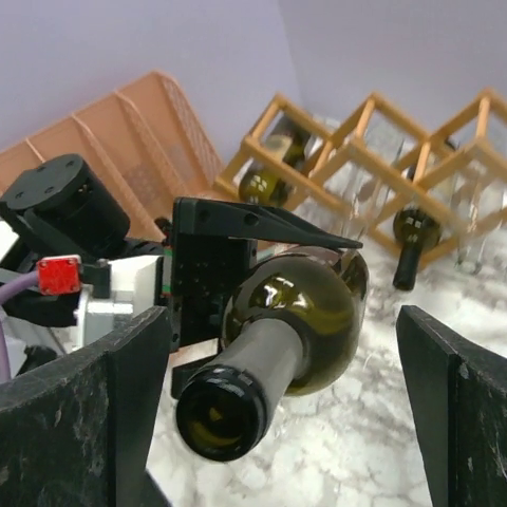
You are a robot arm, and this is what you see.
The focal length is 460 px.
[request] In this image, how far are the gripper's fingertips from the bottle at [292, 322]? Round it.
[reply] 6 cm
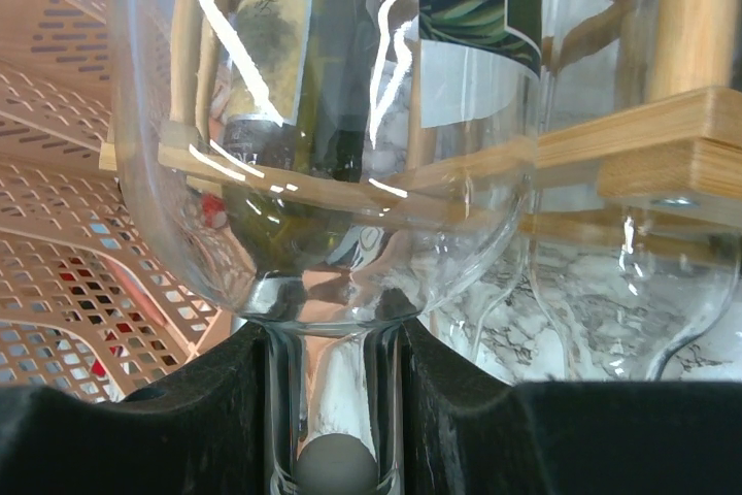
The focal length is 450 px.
[request] In this image, how far are the gripper's fingertips from the bottle at [309, 38]? Round it.
[reply] 9 cm
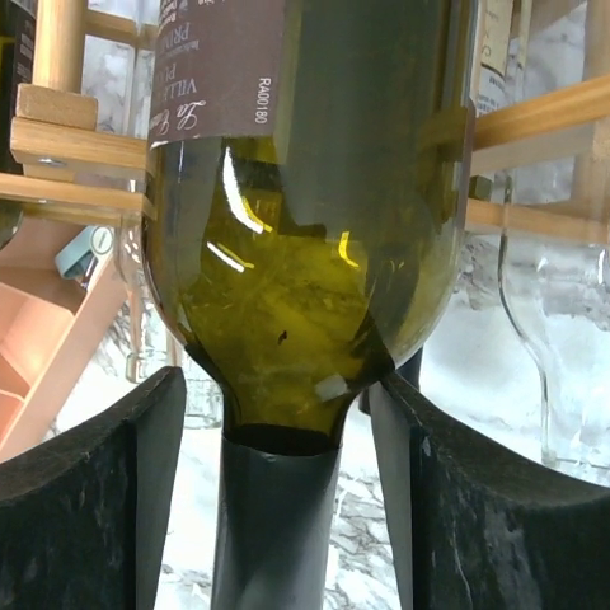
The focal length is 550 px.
[request] In this image, how far are the gripper's fingertips from the bottle at [309, 136]? Round it.
[reply] 7 cm
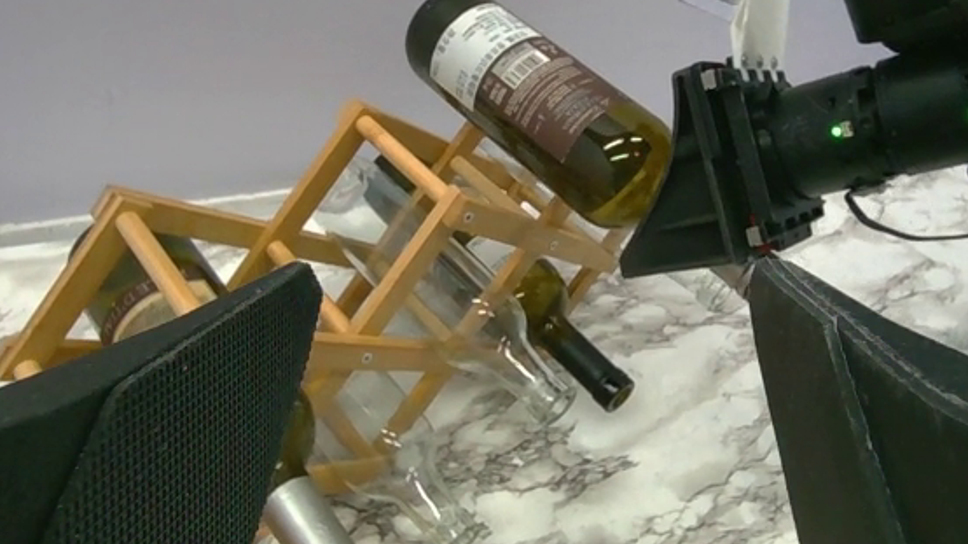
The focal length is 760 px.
[request] In this image, how far are the gripper's fingertips from the wine rack at [133, 219]? Round it.
[reply] 35 cm
